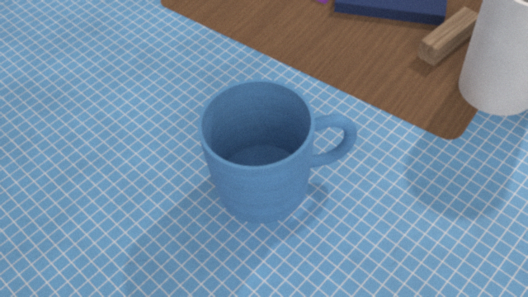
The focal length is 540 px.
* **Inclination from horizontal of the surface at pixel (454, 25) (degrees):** 0
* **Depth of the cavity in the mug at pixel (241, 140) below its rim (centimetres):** 7.4
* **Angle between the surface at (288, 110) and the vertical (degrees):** 2
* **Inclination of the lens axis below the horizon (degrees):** 53
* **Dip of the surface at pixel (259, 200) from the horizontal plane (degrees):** 87
